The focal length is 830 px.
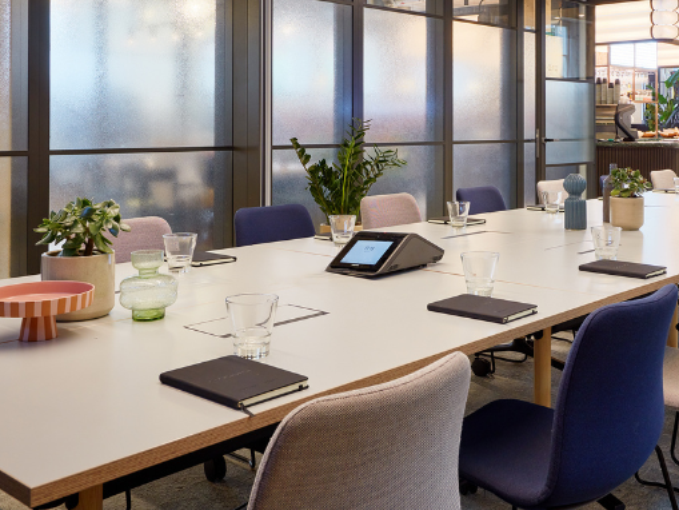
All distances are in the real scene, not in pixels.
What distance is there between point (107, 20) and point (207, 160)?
112 cm

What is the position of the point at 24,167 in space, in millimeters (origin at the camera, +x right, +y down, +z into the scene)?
(-1697, -483, 4731)

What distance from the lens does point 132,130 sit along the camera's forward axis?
5183 mm

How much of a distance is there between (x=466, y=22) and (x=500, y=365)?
3735mm

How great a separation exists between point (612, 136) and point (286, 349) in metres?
10.2

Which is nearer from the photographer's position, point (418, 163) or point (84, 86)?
point (84, 86)

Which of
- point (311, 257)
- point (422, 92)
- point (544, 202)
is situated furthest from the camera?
point (422, 92)

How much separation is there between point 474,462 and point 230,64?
431 cm

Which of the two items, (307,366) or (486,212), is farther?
(486,212)

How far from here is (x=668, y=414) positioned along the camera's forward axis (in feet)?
11.6

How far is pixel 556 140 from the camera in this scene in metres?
7.92

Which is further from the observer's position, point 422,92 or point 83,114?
point 422,92

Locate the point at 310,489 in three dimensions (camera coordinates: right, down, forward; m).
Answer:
(-0.04, 0.31, 1.12)

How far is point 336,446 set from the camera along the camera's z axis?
1115 mm

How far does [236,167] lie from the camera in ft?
18.9

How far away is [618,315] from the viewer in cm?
161

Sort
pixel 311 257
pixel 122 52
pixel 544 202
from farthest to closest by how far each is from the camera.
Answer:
pixel 122 52, pixel 544 202, pixel 311 257

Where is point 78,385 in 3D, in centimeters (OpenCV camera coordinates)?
(-45, 22, 154)

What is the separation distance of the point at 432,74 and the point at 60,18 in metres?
3.10

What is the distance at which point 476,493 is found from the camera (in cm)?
286

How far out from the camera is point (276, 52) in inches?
224

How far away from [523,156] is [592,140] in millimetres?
1172

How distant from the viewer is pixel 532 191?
7814 millimetres
